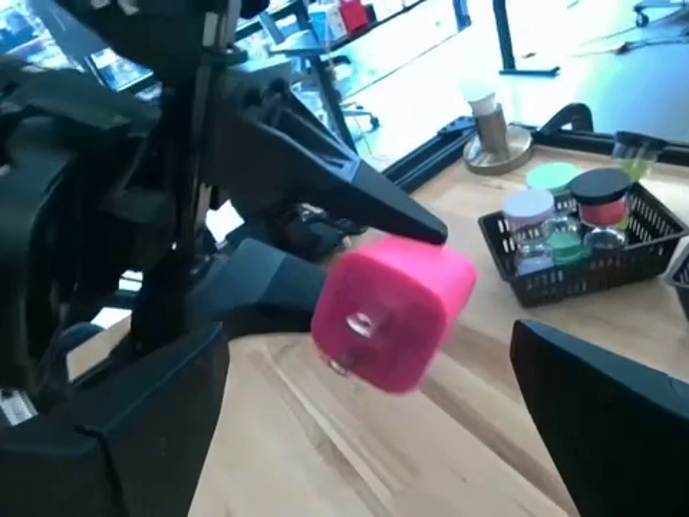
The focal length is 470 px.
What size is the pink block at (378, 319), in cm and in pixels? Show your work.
Physical size: about 4.4 cm
Opposite edges: (349, 371), (422, 243)
Size in the image = sqrt((422 - 349)^2 + (371 - 243)^2) = 147 px
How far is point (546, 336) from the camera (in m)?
0.09
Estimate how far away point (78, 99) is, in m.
0.14
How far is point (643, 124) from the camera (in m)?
2.12
